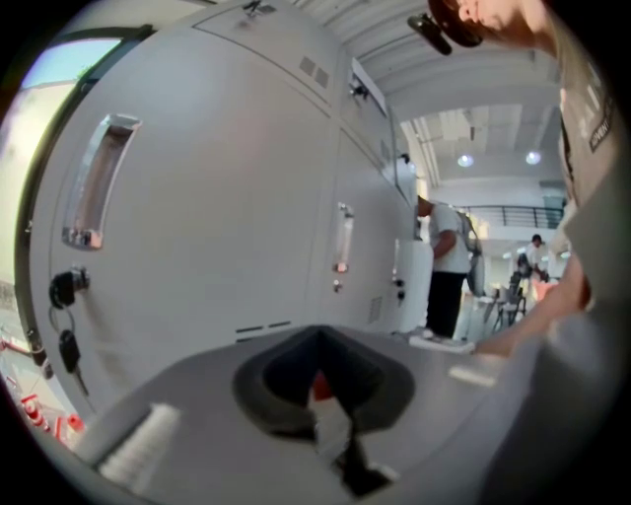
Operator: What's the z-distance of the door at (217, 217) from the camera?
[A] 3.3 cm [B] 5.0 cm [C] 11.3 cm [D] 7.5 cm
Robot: C
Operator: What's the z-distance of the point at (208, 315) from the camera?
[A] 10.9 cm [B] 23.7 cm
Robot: A
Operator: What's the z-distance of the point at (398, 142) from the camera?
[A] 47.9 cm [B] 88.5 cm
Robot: A
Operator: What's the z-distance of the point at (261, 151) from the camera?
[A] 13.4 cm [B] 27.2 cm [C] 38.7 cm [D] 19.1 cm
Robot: A
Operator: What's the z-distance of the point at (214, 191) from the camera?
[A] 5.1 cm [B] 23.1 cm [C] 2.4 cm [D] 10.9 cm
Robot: D
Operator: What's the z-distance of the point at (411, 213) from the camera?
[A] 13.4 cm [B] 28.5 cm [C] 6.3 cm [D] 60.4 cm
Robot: D
